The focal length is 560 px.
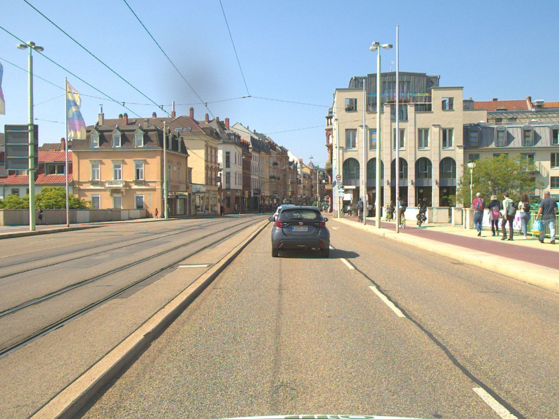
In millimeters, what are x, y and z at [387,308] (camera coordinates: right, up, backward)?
(1622, -1420, -8430)

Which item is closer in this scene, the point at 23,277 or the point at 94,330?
the point at 94,330

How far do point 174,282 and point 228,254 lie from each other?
616 centimetres

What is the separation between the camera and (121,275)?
11.9 metres

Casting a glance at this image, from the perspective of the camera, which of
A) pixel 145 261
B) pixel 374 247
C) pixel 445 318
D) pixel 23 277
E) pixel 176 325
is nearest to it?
pixel 176 325

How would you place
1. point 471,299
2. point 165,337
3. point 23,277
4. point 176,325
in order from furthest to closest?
point 23,277 > point 471,299 > point 176,325 > point 165,337

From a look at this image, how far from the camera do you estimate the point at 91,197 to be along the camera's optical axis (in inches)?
2792

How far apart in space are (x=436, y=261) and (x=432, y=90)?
54153 millimetres

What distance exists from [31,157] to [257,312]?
99.7 feet

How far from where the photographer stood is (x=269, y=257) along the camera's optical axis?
16475 millimetres

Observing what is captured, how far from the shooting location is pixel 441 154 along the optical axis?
66083mm

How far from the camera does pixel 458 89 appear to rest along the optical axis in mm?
65779

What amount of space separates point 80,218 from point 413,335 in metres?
49.0

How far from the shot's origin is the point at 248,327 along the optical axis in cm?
720

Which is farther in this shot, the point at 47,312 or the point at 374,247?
the point at 374,247

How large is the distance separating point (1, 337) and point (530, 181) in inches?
2278

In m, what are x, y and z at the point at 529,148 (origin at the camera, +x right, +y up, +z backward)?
(29.37, 6.82, -65.41)

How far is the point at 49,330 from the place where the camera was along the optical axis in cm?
667

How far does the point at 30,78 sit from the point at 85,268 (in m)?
25.3

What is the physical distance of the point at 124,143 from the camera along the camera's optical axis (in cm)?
7017

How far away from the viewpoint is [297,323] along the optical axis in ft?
24.2

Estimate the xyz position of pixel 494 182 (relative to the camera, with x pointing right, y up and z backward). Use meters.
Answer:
(22.13, 2.69, -57.31)

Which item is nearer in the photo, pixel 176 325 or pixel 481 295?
pixel 176 325
